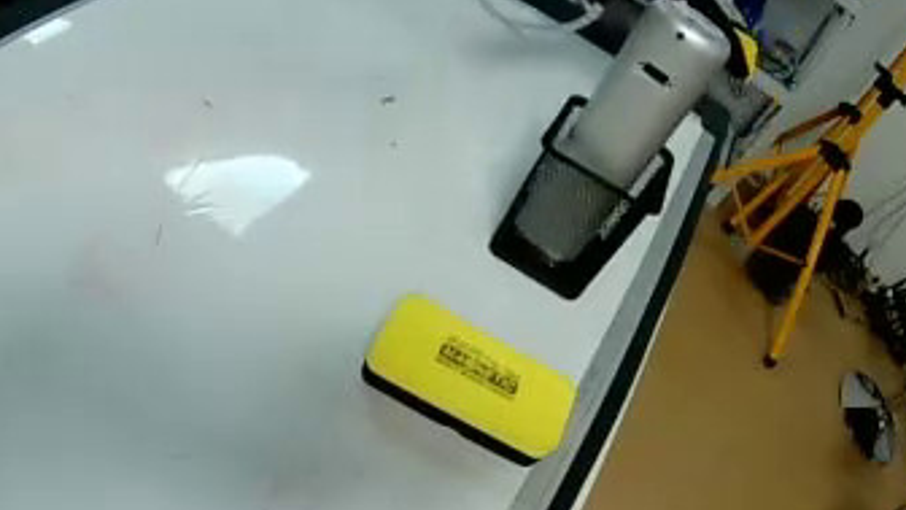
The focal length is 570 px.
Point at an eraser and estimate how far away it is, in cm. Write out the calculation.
Location: (465, 376)
Endpoints: (378, 328), (563, 434)
Size in pixels = √((563 − 378)² + (434 − 328)²) = 213 px
Actual size ≈ 11.1 cm
Distance from the camera = focal length × actual size / size in pixels = 570 × 11.1 / 213 = 29.7 cm
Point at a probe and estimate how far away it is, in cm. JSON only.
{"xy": [653, 98], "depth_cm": 28.0}
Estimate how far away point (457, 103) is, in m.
0.46
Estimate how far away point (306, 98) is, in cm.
40.8
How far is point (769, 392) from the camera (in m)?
1.56
